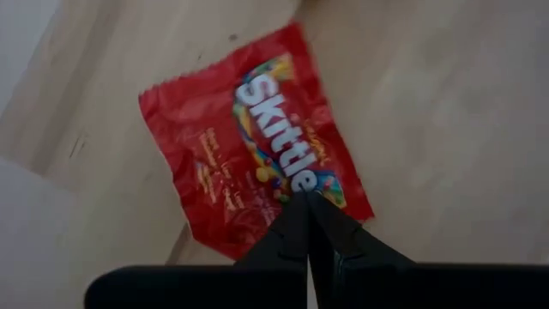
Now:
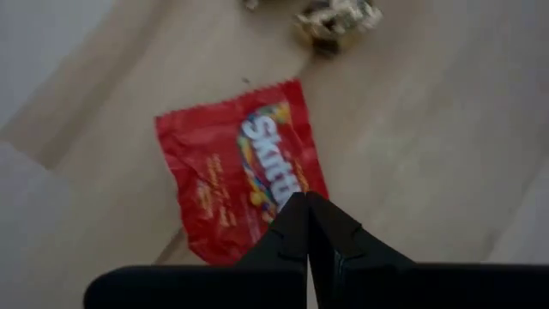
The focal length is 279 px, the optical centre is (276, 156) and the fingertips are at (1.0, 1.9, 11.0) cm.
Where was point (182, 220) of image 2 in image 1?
[183, 209]
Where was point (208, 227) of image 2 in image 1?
[213, 214]
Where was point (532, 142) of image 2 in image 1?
out of view
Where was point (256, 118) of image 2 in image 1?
[251, 80]
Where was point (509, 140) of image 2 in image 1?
out of view
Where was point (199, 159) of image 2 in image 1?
[192, 137]
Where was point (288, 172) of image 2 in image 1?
[297, 138]
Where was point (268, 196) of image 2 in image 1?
[276, 170]
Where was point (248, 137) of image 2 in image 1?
[245, 104]
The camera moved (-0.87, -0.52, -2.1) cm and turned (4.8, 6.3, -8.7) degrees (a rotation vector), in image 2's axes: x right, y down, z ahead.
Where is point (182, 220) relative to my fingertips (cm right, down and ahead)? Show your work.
Match in image 1: (183, 209)
Lens distortion: small
Without the rotation = (183, 209) rotated by (-4.8, -6.3, 8.7) degrees = (136, 218)
Shift in x = 136 - 182 = -46 px
Pixels from centre = 136 - 276 = -140 px
Depth = (focal length × move right - pixels from centre × move ahead) / shift = (279 × (-0.87) - (-140) × (-2.1)) / (-46) = (-242.73 - 294) / (-46) = -536.73 / (-46) = 11.7 cm
Right of the camera = (x - centre x) × depth / focal length = (182 - 276) × 11.7 / 279 = -3.9 cm
Down from the camera = (y - centre y) × depth / focal length = (220 - 156) × 11.7 / 279 = 2.7 cm
From the fingertips = (right, down, depth) - fingertips = (-3.9, 2.7, 11.7) - (1.0, 1.9, 11.0) = (-4.9, 0.8, 0.7) cm
Between the fingers? maybe
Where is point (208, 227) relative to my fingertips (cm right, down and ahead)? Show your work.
Match in image 1: (213, 214)
Lens distortion: small
Without the rotation = (213, 214) rotated by (-4.8, -6.3, 8.7) degrees = (168, 228)
Shift in x = 168 - 208 = -40 px
Pixels from centre = 168 - 276 = -108 px
Depth = (focal length × move right - pixels from centre × move ahead) / shift = (279 × (-0.87) - (-108) × (-2.1)) / (-40) = (-242.73 - 226.8) / (-40) = -469.53 / (-40) = 11.7 cm
Right of the camera = (x - centre x) × depth / focal length = (208 - 276) × 11.7 / 279 = -2.9 cm
Down from the camera = (y - centre y) × depth / focal length = (227 - 156) × 11.7 / 279 = 3.0 cm
From the fingertips = (right, down, depth) - fingertips = (-2.9, 3.0, 11.7) - (1.0, 1.9, 11.0) = (-3.9, 1.1, 0.7) cm
Between the fingers? maybe
